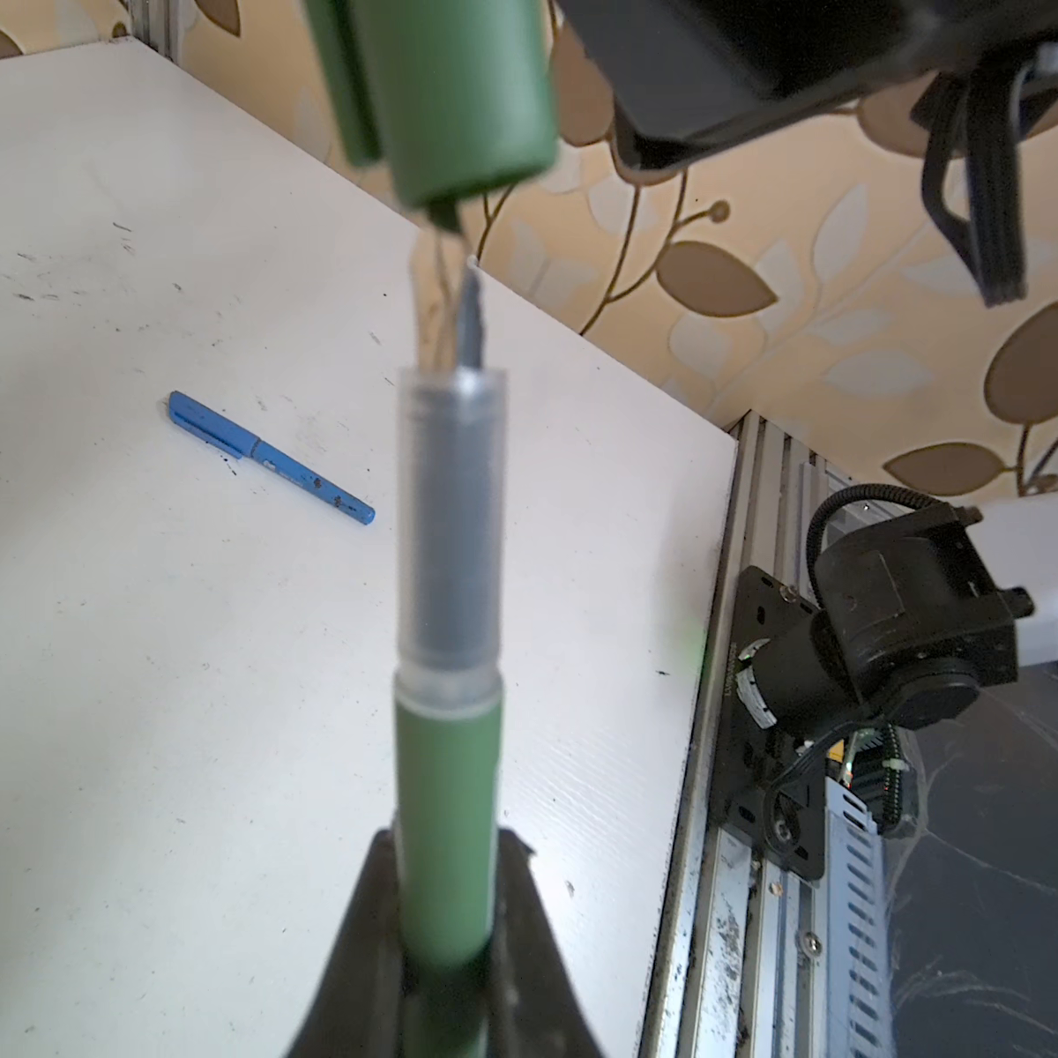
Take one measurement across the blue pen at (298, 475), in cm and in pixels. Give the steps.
Real span ≈ 13.7 cm
Endpoints: (168, 402), (373, 518)
Apparent span = √((373 − 168)² + (518 − 402)²) = 236 px
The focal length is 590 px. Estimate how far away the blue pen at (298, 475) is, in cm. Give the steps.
Depth = focal length × real span / apparent span = 590 × 13.7 / 236 = 34.2 cm
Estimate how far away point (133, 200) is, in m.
0.45
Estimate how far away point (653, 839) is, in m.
0.32
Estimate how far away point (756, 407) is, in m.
0.61
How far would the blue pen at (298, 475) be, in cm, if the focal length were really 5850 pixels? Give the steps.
Depth = focal length × real span / apparent span = 5850 × 13.7 / 236 = 339.6 cm
